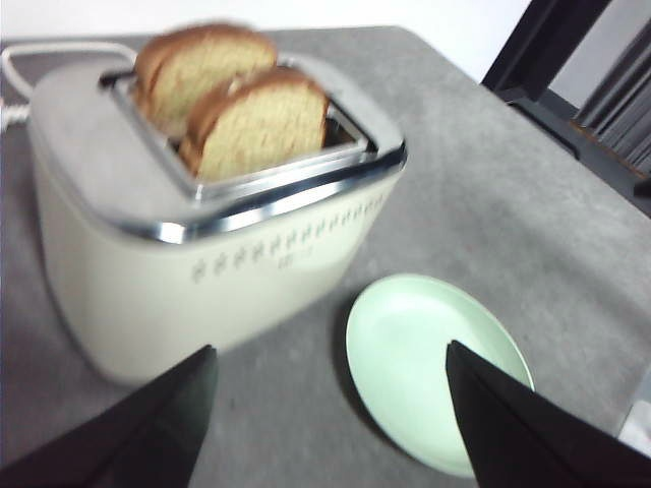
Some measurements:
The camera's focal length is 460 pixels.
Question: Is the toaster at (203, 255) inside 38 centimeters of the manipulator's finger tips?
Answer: yes

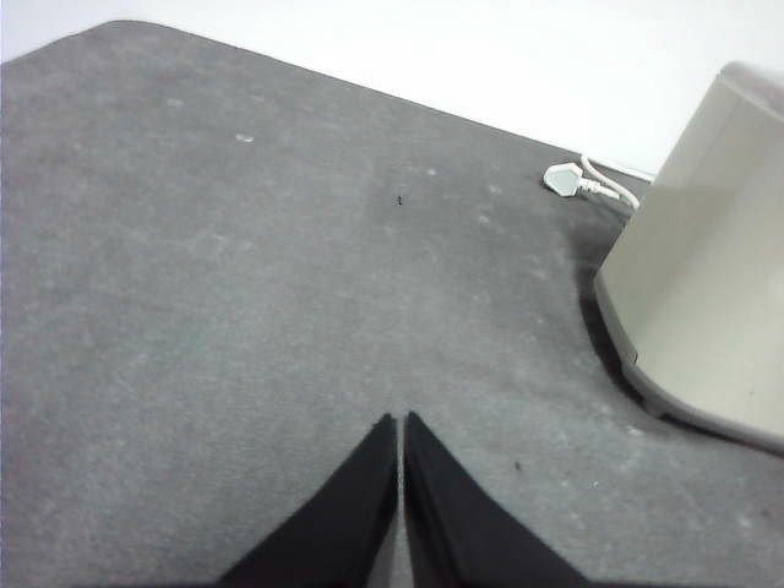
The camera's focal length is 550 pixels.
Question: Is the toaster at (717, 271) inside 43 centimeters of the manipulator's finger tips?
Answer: yes

